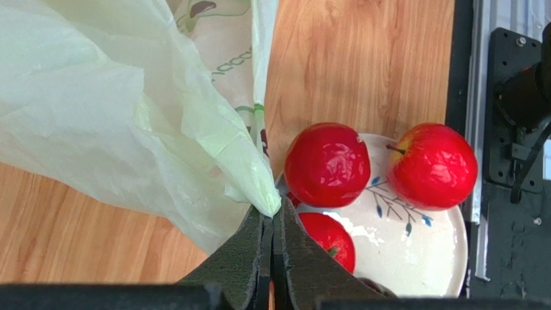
spatial distance the plastic bag near x=95, y=92 to the surface at x=135, y=120 = 2.1 cm
the plastic bag near x=95, y=92 depth (from camera) = 15.7 cm
camera depth of the surface at x=135, y=120 = 15.0 cm
front-most of the surface at x=236, y=246, the surface at x=540, y=114 = The surface at x=236, y=246
measured depth of the surface at x=486, y=245 = 44.7 cm
camera depth of the surface at x=450, y=0 = 53.0 cm
estimated depth of the surface at x=77, y=270 = 35.7 cm
